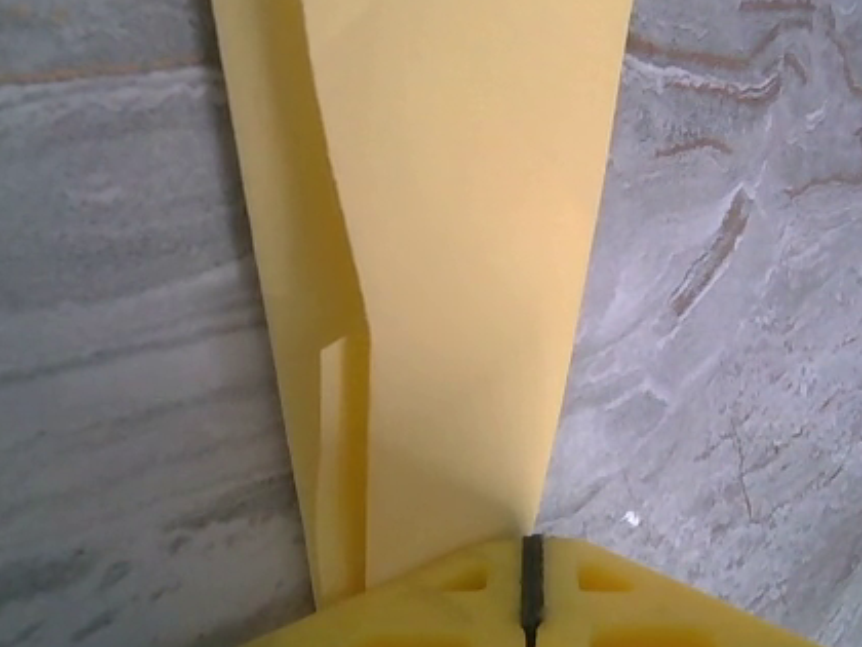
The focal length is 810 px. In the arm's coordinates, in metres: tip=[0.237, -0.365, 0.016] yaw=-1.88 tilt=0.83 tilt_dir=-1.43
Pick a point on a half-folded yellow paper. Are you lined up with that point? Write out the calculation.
Half-folded yellow paper: at (446, 99)
Where the gripper would land if lowered straight down: (501, 574)
Error right in the picture ~ -0.012 m
Error up in the picture ~ 0.054 m
Picture right, in the arm's axes = (cos(yaw), sin(yaw)) = (cos(-1.88), sin(-1.88)) = (-0.304, -0.953)
Picture up, in the arm's axes = (-sin(yaw), cos(yaw)) = (0.953, -0.304)
Move = error right * picture right + error up * picture up = -0.012 * (-0.304, -0.953) + 0.054 * (0.953, -0.304) = (0.055, -0.005) m
Target = tip + move = (0.237, -0.365) + (0.055, -0.005) = (0.292, -0.370) m
Length of the move = sqrt(0.055**2 + (-0.005)**2) = 0.055 m
Lined up (within 0.02 m)? 0.055 >= 0.02, so no
